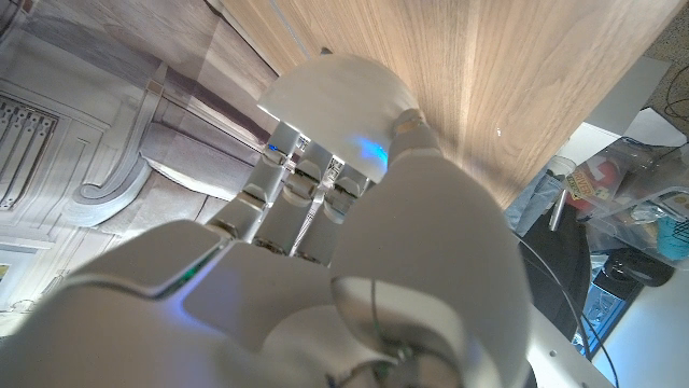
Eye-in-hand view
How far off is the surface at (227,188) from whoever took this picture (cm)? 71.7 cm.
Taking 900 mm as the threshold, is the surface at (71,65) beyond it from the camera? No.
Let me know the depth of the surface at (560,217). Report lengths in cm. 163.4 cm.
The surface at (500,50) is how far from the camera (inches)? 8.5 in.
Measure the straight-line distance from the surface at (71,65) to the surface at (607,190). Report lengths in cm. 213.8 cm.
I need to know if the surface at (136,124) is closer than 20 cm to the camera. No.
